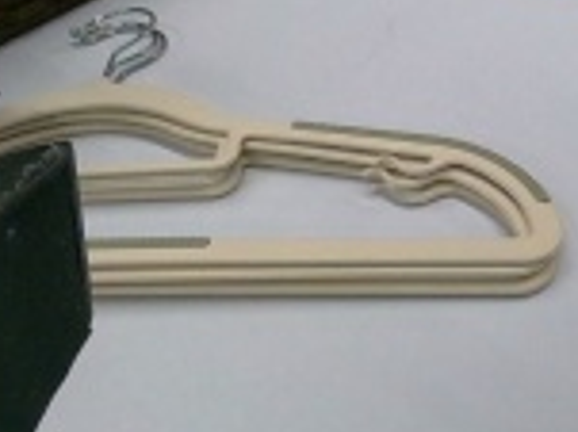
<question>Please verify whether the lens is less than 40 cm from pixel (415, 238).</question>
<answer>Yes.</answer>
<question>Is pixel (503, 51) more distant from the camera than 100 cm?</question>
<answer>No.</answer>
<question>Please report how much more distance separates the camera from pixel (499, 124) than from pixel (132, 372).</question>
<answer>Around 7.2 cm deeper.</answer>
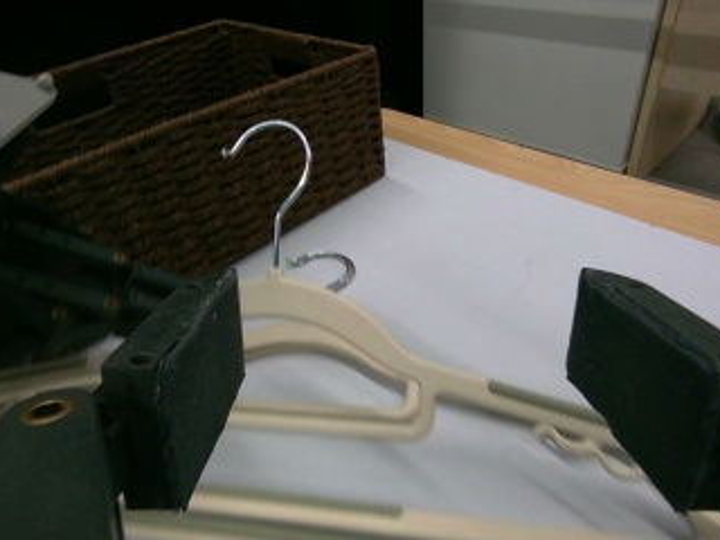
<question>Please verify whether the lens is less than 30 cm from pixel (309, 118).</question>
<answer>No.</answer>
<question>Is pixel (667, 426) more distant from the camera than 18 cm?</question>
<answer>No.</answer>
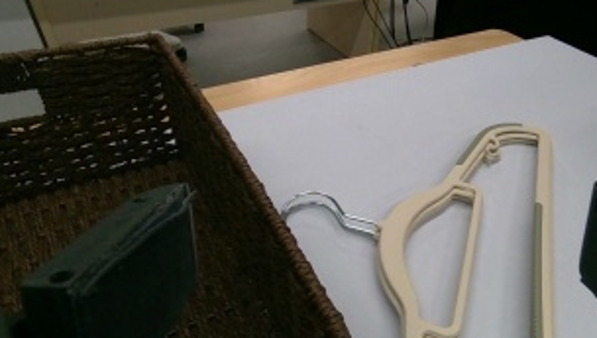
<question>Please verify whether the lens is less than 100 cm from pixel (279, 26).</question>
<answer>No.</answer>
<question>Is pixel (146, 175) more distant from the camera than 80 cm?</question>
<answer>No.</answer>
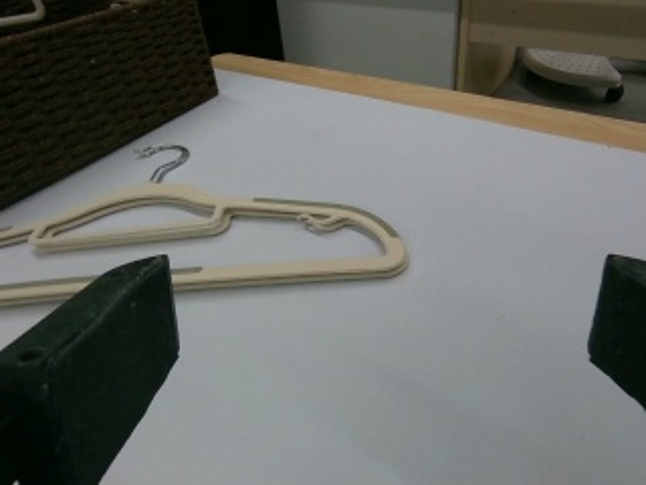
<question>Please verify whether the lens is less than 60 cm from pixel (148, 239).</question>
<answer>Yes.</answer>
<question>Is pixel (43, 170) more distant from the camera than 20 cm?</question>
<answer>Yes.</answer>
